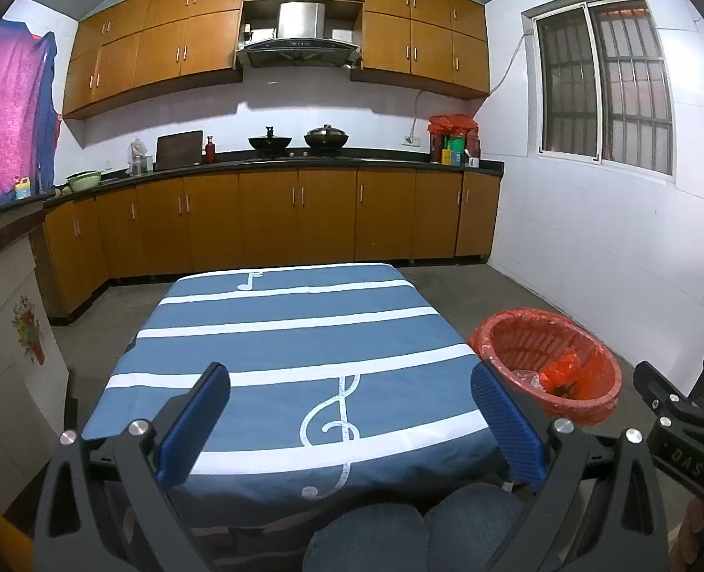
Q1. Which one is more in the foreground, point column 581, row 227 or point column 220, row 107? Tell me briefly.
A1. Point column 581, row 227 is closest.

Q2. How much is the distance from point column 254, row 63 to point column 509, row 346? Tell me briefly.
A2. roughly 243.2cm

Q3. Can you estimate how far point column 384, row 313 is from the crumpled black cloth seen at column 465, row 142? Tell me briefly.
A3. I'd need a view that shows the crumpled black cloth, and this one doesn't.

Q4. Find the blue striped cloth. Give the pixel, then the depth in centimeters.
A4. column 286, row 349, 41.4cm

